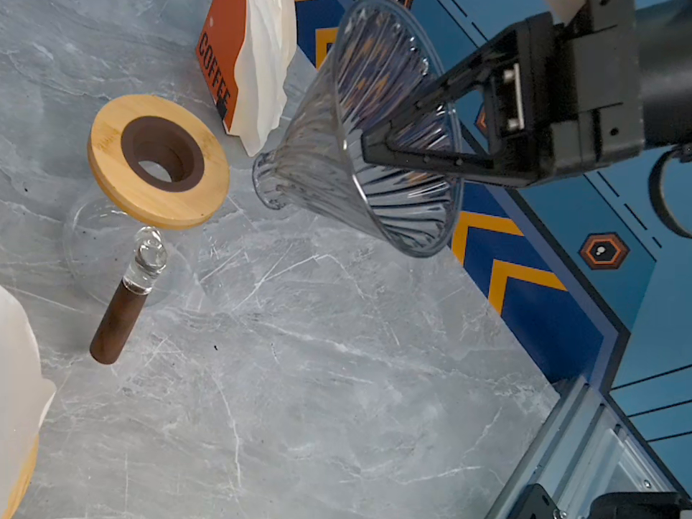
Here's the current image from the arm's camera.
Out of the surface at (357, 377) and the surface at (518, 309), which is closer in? surface at (357, 377)
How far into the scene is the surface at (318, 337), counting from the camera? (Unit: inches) 19.4
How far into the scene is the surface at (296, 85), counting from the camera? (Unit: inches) 27.0
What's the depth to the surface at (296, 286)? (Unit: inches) 20.0
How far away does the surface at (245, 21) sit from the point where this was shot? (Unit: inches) 19.9
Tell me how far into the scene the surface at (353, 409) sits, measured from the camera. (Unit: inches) 18.8
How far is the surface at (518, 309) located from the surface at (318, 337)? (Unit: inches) 14.8
